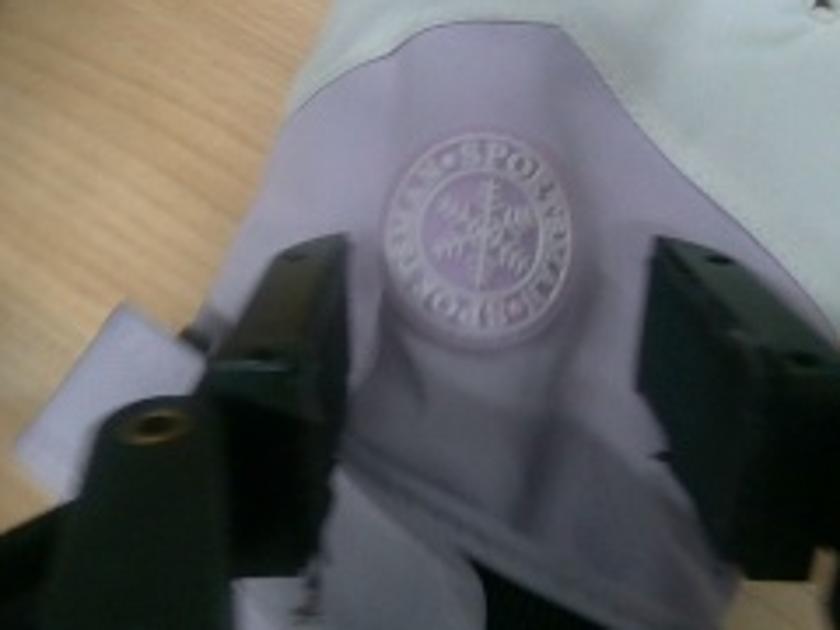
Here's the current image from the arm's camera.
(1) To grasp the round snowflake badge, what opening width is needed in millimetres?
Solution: 22 millimetres.
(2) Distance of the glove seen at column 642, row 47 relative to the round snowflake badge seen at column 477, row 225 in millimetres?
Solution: 43 millimetres.
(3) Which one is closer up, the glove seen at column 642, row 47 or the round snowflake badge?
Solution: The round snowflake badge.
